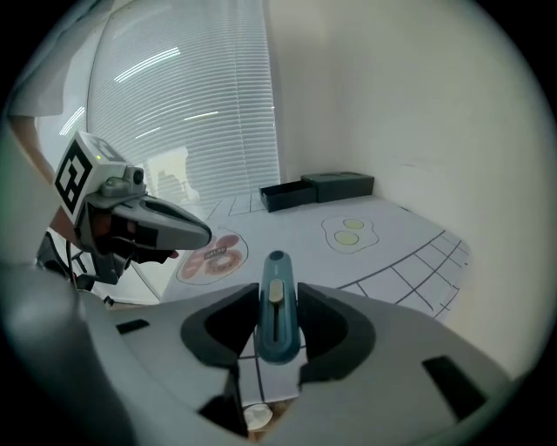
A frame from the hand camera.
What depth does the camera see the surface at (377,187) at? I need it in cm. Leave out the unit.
39.0

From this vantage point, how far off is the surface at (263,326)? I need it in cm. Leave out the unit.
7.7

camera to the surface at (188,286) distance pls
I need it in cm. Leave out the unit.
16.9

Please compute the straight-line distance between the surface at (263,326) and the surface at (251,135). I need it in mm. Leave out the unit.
625

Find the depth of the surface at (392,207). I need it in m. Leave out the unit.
0.307

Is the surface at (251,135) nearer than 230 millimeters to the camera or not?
no

